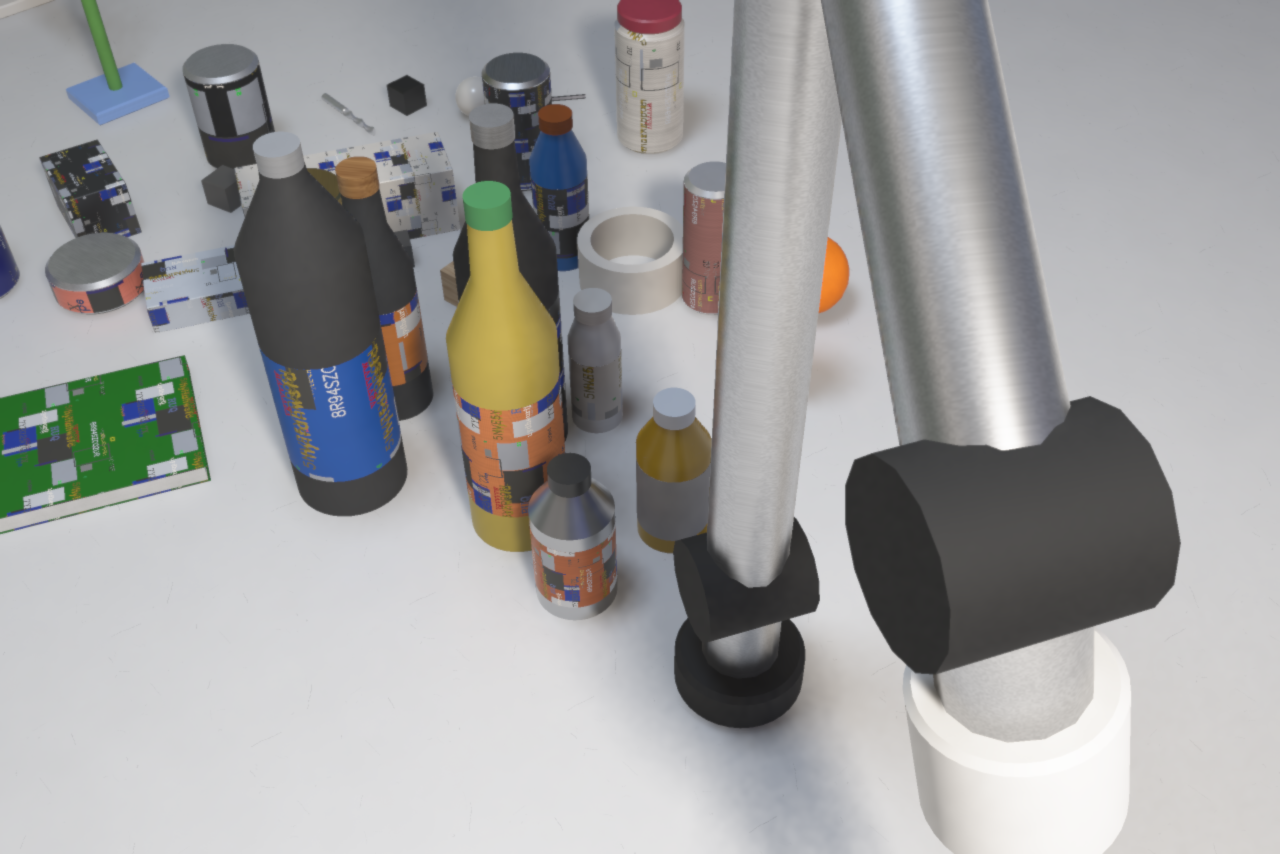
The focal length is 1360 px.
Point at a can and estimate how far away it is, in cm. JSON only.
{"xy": [96, 273], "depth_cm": 122.7}
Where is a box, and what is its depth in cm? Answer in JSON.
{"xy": [193, 289], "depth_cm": 121.8}
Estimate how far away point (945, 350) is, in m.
0.402
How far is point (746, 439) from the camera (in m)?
0.749
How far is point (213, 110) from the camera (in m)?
1.344
